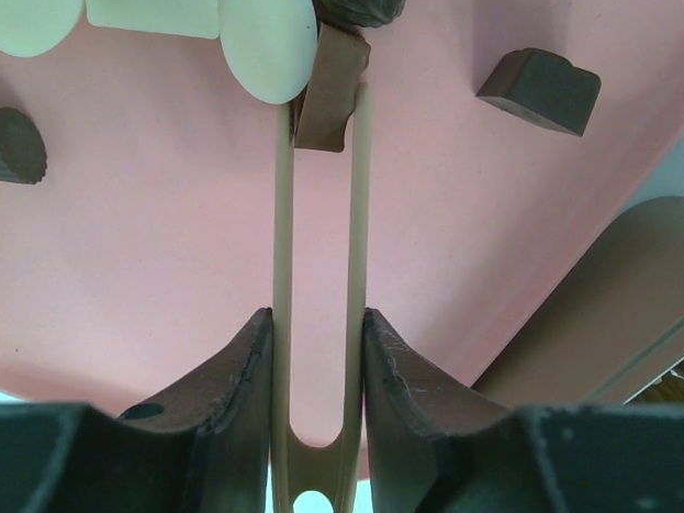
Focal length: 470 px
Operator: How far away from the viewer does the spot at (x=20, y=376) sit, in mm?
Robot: 215 mm
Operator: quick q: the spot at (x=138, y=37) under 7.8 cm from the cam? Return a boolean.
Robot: false
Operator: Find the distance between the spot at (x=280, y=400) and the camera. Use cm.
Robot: 12 cm
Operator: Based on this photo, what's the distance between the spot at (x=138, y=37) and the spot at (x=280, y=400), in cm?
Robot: 12 cm
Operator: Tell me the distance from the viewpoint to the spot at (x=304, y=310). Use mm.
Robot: 204 mm
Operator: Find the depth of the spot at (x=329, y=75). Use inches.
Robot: 5 in
